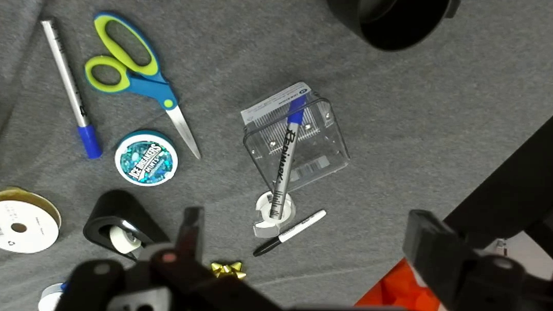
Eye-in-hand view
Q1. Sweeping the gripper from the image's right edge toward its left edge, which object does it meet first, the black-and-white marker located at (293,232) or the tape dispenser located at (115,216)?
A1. the black-and-white marker

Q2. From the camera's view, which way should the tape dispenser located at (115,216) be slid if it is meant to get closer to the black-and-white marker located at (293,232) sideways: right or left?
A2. right

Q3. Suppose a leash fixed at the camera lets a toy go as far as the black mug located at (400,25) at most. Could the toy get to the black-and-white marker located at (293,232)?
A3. no

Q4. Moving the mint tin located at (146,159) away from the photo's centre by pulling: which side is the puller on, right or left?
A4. left

